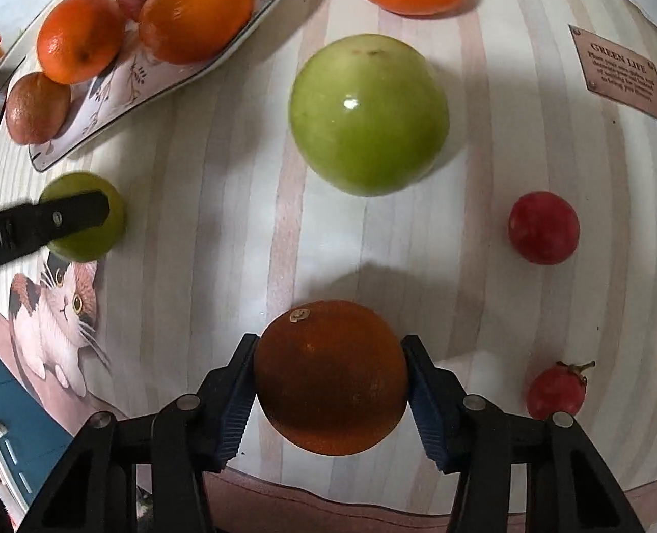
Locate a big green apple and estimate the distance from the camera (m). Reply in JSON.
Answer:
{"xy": [367, 114], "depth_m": 0.075}

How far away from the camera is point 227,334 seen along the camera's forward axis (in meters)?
0.148

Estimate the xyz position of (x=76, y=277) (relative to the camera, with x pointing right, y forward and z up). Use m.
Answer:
(-0.192, 0.184, -0.010)

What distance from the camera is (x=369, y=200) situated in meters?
0.129

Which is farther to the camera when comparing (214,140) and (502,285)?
(214,140)

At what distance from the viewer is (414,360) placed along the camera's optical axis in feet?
0.317

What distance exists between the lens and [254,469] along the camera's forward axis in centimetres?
14.7

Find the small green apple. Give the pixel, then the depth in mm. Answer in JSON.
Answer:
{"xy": [87, 241], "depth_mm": 133}

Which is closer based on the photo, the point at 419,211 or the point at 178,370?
the point at 419,211

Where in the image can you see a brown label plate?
[623,73]

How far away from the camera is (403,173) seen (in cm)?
9.1

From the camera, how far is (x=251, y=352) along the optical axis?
10.1 centimetres

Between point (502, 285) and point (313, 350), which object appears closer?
point (313, 350)

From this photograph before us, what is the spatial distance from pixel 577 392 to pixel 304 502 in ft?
0.487

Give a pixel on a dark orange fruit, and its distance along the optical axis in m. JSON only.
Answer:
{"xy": [329, 376], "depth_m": 0.082}

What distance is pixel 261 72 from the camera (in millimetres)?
141

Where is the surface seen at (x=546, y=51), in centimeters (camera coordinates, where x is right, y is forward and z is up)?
(11.2, 10.3, 11.0)

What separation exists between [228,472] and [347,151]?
18.0 centimetres

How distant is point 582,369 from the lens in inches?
4.14

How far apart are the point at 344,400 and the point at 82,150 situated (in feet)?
0.851

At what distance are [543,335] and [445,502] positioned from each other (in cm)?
9.8
